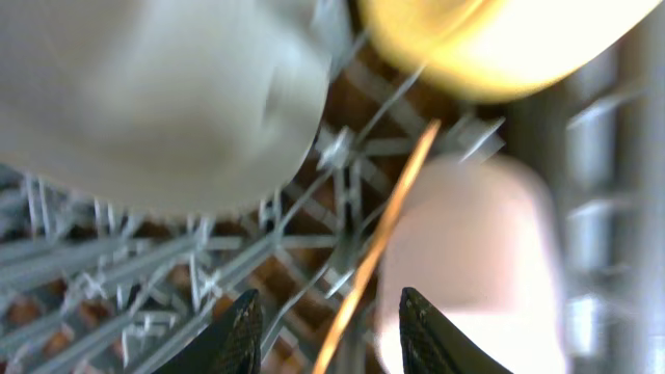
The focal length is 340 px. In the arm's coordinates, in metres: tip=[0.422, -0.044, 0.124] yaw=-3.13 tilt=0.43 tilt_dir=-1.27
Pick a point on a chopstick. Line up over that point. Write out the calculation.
Chopstick: at (380, 244)
Spot straight below the gripper: (345, 264)
Error right in the picture: about 0.014 m
Error up in the picture: about 0.004 m
Picture right, in the arm's axes = (cos(yaw), sin(yaw)) = (cos(-3.13), sin(-3.13)) = (-1.000, -0.012)
Picture up, in the arm's axes = (-sin(yaw), cos(yaw)) = (0.012, -1.000)
Move = error right * picture right + error up * picture up = 0.014 * (-1.000, -0.012) + 0.004 * (0.012, -1.000) = (-0.014, -0.004) m
Target = tip + move = (0.422, -0.044) + (-0.014, -0.004) = (0.408, -0.048) m
Length of the move = sqrt((-0.014)^2 + (-0.004)^2) = 0.015 m
Lined up before the move (within 0.02 m)? 0.015 < 0.02, so yes
